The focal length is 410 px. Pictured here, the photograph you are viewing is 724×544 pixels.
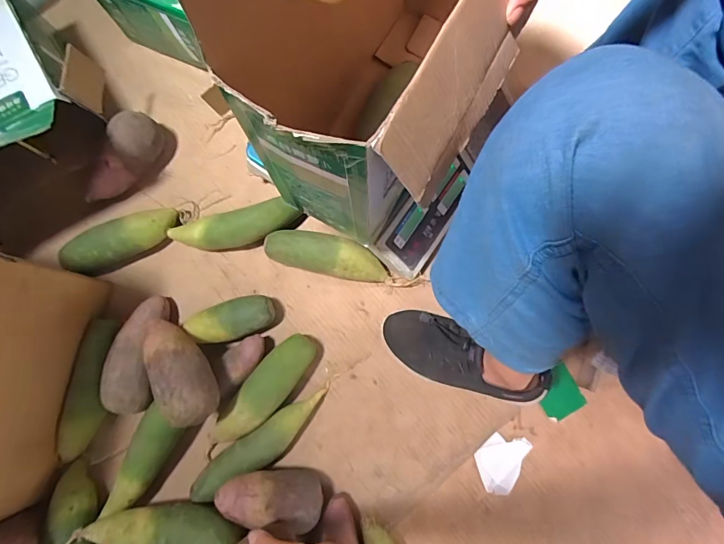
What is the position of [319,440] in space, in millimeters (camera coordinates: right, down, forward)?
(-64, 250, 602)

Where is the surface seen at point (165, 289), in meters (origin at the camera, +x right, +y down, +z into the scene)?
(-0.321, 0.029, 0.662)

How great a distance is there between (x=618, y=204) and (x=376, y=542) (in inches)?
20.99

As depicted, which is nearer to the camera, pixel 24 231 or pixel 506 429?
pixel 506 429

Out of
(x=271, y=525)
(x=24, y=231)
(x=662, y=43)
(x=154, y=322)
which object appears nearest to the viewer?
(x=662, y=43)

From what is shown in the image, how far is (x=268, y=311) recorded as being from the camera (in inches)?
23.62

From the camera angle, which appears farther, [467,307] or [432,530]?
[432,530]

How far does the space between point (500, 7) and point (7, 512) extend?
0.80 meters

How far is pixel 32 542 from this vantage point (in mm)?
509

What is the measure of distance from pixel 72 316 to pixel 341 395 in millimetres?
404

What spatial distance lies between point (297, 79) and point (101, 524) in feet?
2.02

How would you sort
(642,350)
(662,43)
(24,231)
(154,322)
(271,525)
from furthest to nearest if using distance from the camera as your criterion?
(24,231) → (154,322) → (271,525) → (662,43) → (642,350)

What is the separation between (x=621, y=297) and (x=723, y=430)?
12.0 centimetres

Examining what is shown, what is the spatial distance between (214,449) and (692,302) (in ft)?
1.96

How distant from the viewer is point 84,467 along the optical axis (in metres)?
0.58

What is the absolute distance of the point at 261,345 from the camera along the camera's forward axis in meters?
0.60

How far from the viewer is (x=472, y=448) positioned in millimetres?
589

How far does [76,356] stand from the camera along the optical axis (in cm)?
59.1

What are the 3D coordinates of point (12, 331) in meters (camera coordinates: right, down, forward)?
(-0.463, 0.079, 0.537)

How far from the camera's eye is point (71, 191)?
0.71 metres

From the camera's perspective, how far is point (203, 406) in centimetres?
50.8

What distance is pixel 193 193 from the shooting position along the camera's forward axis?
2.277ft

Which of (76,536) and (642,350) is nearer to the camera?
(642,350)
